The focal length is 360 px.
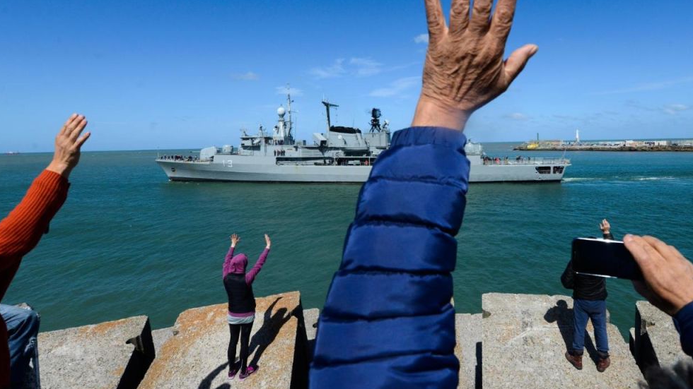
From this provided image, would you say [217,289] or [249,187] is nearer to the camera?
[217,289]

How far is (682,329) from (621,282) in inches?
604

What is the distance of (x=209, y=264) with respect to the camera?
16.4 metres

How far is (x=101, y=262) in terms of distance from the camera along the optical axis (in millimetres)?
17388

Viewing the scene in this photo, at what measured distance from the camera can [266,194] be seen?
114 ft

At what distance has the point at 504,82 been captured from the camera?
1.11 metres

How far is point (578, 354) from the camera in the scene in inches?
178

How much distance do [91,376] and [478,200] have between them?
30.0 meters

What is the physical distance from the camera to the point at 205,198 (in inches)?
1315

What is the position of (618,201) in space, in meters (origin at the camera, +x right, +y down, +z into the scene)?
(22.93, 0.59, 30.38)

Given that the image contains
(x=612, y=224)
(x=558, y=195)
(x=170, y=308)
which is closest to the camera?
(x=170, y=308)

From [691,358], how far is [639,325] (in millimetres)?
5448

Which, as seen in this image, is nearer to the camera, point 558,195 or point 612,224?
point 612,224

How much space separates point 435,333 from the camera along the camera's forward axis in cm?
80

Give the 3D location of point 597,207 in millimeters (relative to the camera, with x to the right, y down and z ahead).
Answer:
(19678, 989, 28188)

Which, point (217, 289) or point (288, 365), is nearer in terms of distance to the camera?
point (288, 365)

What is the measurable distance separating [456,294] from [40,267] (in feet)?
61.6

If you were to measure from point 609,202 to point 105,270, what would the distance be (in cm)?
3585

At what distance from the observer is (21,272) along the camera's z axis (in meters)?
16.2

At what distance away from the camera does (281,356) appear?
488cm

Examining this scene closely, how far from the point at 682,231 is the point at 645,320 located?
22156 mm

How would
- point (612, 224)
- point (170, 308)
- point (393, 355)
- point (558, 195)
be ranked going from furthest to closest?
point (558, 195) → point (612, 224) → point (170, 308) → point (393, 355)

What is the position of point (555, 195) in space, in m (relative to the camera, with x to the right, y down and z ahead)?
(19.19, 0.12, 33.06)
